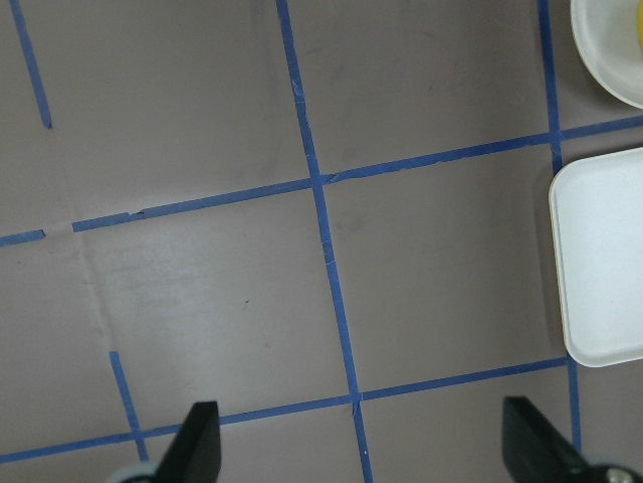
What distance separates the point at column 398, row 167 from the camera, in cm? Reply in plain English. Its depth is about 46.1 cm.
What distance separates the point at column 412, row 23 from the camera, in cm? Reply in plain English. Its depth is about 43.3 cm.
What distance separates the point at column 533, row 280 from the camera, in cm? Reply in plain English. Its depth is about 48.7 cm.
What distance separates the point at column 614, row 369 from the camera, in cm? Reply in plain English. Its depth is about 50.9 cm.
